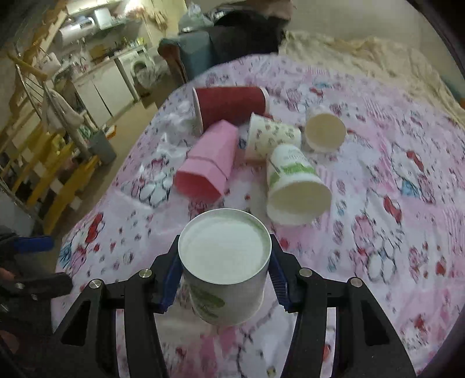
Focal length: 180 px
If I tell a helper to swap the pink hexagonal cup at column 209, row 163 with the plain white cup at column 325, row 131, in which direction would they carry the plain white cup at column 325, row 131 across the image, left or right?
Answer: left
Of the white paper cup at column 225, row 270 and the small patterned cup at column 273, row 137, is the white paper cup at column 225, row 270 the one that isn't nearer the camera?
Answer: no
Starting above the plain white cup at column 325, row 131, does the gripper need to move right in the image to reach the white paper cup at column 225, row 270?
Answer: no
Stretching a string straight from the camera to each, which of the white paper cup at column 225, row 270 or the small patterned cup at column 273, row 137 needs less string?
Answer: the white paper cup
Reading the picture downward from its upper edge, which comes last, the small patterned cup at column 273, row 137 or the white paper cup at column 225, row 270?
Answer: the white paper cup
